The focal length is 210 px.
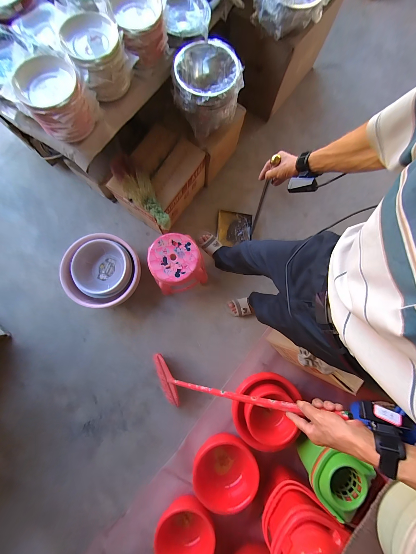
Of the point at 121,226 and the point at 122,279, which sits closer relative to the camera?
the point at 122,279

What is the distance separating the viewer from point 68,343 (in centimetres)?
123.3

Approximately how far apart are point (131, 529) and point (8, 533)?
2.155ft

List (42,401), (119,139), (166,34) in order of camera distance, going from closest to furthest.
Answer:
(166,34)
(119,139)
(42,401)

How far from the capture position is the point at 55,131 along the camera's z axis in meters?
0.765

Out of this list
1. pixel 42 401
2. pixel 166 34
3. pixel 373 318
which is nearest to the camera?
pixel 373 318

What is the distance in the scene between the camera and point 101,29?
2.406ft

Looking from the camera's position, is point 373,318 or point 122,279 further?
point 122,279

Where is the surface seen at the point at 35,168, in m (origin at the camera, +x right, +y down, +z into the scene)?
(-1.114, -0.700, 1.386)

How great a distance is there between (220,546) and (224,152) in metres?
2.115

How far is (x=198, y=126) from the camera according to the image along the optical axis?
1021mm

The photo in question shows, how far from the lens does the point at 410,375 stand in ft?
0.839

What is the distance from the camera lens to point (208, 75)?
3.259ft

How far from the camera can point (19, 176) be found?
1.365 metres

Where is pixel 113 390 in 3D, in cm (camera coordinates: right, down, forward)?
(-54.9, 66.4, 122.8)

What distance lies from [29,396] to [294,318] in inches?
59.84

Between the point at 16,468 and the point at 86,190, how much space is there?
165.8cm

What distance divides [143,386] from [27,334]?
741 millimetres

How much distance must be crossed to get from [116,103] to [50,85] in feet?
0.704

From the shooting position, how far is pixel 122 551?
43.77 inches

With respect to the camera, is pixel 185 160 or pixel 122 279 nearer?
pixel 185 160

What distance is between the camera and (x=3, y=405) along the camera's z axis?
3.999 feet

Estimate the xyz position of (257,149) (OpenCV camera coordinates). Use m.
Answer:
(0.338, -0.873, 1.481)
